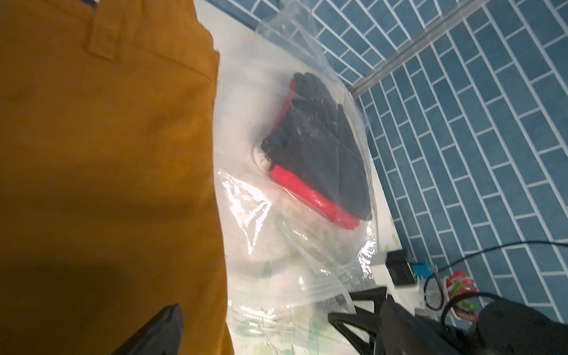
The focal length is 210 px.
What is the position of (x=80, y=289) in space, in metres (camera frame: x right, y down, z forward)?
(-0.091, 0.046, 0.091)

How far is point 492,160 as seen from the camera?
0.575 m

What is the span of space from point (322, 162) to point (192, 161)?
27.3 centimetres

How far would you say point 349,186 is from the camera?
437mm

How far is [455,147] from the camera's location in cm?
63.1

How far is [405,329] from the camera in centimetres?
7.5

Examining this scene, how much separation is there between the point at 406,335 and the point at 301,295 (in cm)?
28.7

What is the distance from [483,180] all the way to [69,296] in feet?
2.650

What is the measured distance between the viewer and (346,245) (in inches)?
18.03

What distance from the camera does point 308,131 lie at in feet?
1.228

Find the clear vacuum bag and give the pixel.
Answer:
[280, 246]

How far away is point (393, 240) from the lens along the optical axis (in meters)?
0.642

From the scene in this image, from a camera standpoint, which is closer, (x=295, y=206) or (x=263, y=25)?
(x=295, y=206)

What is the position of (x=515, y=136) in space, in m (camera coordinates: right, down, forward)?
(0.581, -0.096, 0.548)

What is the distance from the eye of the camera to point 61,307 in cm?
8.6

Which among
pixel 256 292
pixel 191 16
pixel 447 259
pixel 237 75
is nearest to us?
pixel 191 16

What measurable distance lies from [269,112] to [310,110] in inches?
3.31

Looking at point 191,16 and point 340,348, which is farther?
point 340,348
